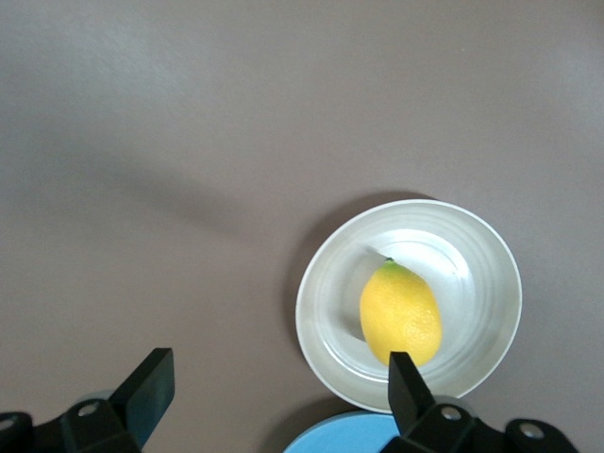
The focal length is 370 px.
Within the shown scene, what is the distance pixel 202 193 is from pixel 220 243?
0.045 metres

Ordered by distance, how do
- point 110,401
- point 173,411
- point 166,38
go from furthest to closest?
1. point 173,411
2. point 166,38
3. point 110,401

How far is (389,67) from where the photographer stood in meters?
0.298

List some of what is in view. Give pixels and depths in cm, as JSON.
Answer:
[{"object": "lemon", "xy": [400, 315], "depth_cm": 27.6}]

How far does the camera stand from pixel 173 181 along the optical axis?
307mm

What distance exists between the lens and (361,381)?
13.37 inches

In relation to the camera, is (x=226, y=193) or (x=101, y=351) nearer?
(x=226, y=193)

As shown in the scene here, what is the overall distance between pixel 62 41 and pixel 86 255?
0.562ft

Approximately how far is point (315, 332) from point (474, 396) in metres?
0.183

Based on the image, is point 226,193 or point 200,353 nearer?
point 226,193

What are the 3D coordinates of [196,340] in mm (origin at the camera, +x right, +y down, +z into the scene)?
(-100, 101, 337)

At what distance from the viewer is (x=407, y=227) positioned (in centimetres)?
31.5

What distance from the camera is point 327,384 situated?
324 millimetres

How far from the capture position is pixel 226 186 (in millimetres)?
310

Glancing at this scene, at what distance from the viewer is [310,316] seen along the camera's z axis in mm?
319

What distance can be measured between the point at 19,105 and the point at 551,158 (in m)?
0.447

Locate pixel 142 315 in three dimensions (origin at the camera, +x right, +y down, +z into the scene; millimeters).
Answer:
(-147, 77, 329)

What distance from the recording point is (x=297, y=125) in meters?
0.303
